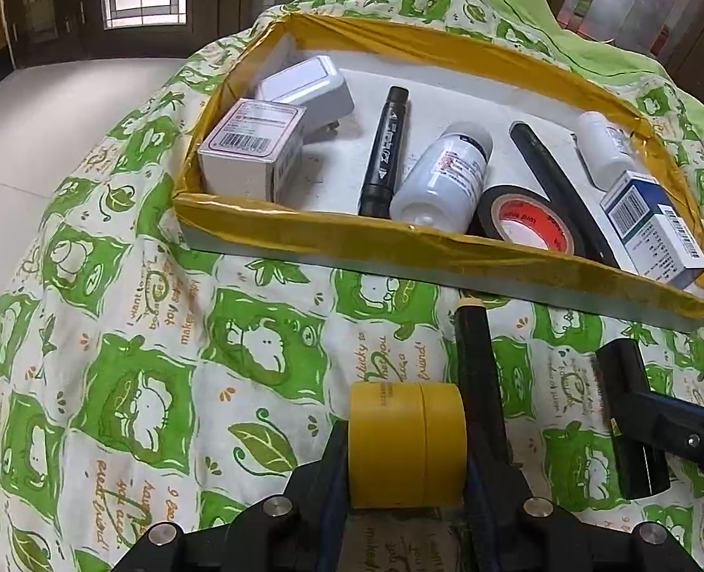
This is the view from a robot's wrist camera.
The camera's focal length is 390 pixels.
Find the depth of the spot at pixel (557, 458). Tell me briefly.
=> I'd say 13.5 cm.
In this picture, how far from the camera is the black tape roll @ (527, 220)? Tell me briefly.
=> Close to 19.5 cm.
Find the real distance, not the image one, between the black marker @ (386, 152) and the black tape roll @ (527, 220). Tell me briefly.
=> My estimate is 8.4 cm.
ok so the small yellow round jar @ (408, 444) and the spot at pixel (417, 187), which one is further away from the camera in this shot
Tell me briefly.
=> The spot at pixel (417, 187), it's more distant.
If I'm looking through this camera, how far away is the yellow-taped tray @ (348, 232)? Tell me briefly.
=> 14.0 cm, roughly.
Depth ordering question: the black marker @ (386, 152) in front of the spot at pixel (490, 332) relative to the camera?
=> no
